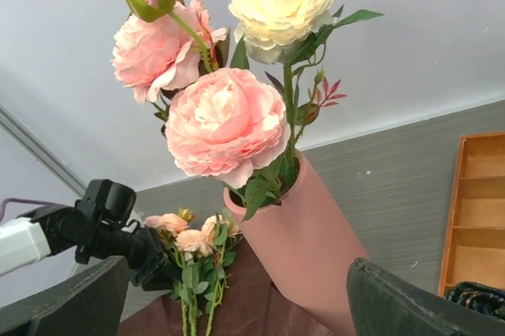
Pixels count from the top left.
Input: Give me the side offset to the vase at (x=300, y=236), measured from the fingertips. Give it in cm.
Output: 5.8 centimeters to the right.
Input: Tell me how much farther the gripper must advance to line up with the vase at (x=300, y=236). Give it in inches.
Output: Around 5.5 inches to go.
